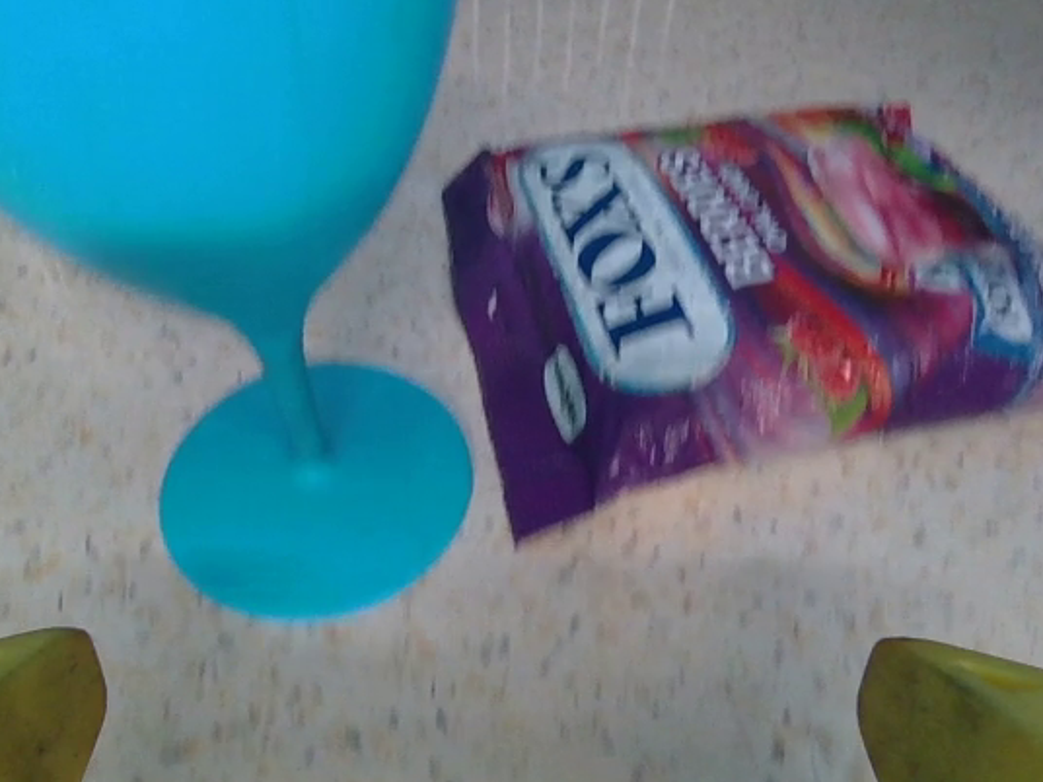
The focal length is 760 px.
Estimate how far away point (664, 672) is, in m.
0.151
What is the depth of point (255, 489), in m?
0.178
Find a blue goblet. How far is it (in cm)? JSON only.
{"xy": [191, 107], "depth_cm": 7.7}
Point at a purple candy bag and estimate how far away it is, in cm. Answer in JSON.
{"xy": [685, 298], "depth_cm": 18.2}
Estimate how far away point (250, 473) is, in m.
0.181
